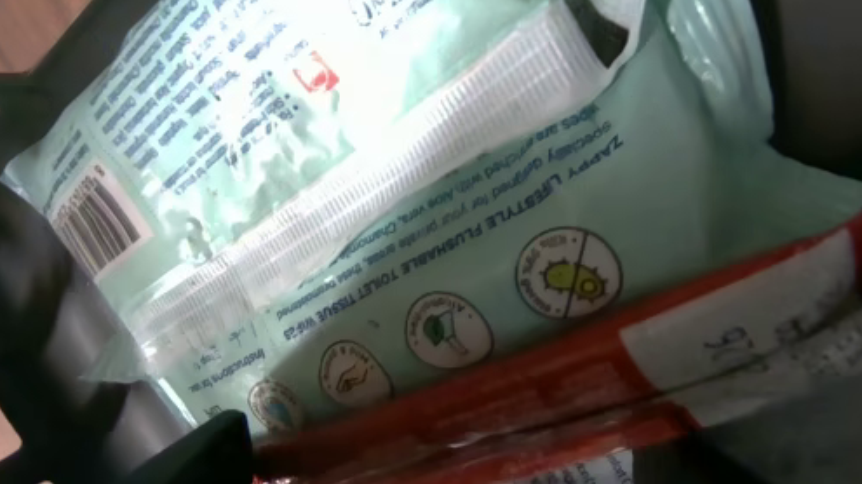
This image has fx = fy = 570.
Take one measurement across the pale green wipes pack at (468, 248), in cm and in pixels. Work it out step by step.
True size ≈ 10.9 cm
Edge pixels: (188, 416), (764, 72)
Size in the image = √((764 − 188)² + (416 − 72)²) = 671 px
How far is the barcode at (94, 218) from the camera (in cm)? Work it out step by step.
True size ≈ 1.4 cm
Edge pixels: (73, 191), (122, 255)
Size in the image = √((122 − 73)² + (255 − 191)²) = 81 px
Depth = focal length × true size / size in the image = 570 × 1.4 / 81 = 9.9 cm
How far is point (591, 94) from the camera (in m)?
0.066
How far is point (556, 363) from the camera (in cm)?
6.8
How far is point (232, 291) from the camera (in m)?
0.092
